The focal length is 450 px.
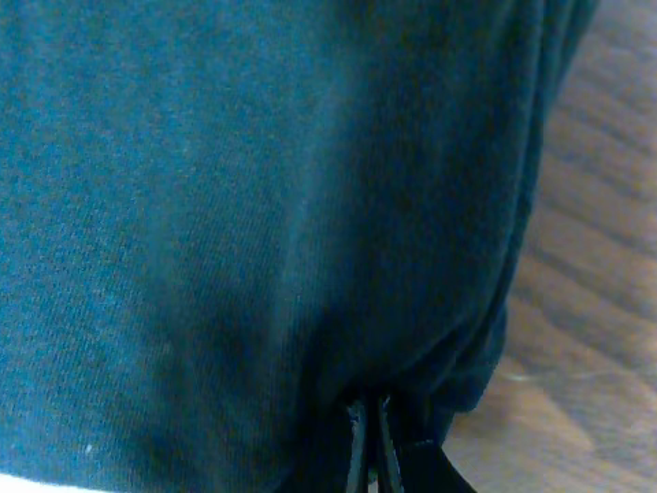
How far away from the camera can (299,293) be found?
0.097m

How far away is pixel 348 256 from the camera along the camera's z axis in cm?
9.6

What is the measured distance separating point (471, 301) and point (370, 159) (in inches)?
1.50

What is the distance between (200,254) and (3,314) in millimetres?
51

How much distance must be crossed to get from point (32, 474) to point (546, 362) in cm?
12.3

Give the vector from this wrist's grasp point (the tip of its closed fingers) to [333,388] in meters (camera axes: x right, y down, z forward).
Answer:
(-0.007, -0.003, 0.002)

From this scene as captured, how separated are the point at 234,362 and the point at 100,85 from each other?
7.3 centimetres

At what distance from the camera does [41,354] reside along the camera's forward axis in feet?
0.363

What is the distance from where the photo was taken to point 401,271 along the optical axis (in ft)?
0.315

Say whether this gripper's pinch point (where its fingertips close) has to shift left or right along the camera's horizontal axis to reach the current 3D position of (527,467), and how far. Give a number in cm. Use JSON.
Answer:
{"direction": "right", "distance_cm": 3.7}

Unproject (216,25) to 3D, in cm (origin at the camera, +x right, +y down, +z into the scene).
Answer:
(-2.5, -5.0, 10.3)

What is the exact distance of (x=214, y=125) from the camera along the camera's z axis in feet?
0.351

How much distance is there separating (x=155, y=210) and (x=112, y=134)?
2.1 cm

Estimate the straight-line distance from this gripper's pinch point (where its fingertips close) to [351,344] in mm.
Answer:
13

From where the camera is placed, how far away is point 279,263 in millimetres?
101

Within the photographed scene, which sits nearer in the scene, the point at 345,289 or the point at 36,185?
the point at 345,289

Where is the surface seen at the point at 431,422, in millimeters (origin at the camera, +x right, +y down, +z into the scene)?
(23, 40, 98)

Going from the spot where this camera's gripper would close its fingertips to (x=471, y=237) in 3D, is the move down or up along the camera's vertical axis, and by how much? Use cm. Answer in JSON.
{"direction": "up", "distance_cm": 3.6}

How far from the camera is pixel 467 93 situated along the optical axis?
3.70 inches

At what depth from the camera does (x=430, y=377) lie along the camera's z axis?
0.313ft

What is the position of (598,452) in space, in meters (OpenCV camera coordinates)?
(0.062, 0.048, 0.096)

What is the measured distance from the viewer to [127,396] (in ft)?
0.348

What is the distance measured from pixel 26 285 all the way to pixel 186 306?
41 mm
